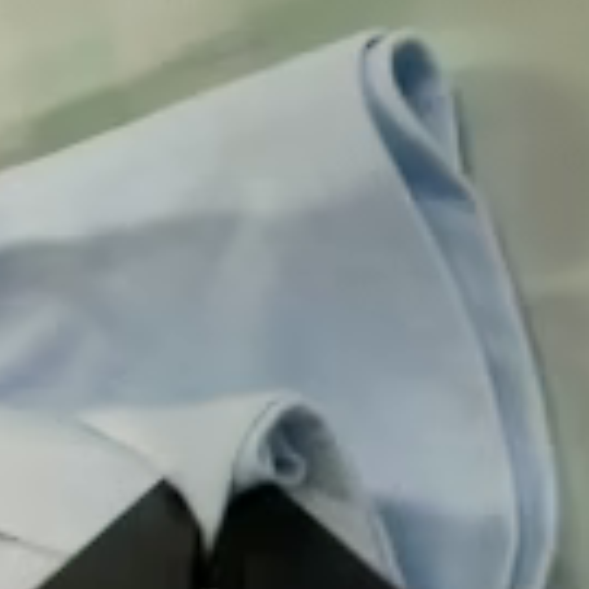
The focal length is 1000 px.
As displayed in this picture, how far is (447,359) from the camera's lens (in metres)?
0.194

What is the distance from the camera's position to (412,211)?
0.190m

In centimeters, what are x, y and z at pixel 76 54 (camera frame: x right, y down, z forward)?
(-5.6, -6.2, 25.2)

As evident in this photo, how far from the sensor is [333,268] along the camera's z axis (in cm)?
19.9

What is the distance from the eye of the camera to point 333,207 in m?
0.196

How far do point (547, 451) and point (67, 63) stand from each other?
0.152 meters

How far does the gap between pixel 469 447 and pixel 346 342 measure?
31mm

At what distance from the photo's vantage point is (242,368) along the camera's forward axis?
214mm

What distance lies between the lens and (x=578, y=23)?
0.560 ft

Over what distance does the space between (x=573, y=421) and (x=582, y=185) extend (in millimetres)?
42

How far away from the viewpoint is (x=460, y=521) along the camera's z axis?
0.646ft

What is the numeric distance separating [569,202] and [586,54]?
0.081 feet

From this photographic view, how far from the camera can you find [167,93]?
0.767 feet

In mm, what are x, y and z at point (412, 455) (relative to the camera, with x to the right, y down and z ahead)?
(23, 32, 199)

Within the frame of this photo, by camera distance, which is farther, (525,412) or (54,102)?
(54,102)

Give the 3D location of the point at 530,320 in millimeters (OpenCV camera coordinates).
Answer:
(42, 5, 186)

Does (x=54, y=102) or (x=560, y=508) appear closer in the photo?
(x=560, y=508)

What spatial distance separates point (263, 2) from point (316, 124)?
1.37 inches

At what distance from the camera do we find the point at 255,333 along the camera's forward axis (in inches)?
8.27

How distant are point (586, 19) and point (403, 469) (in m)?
0.089
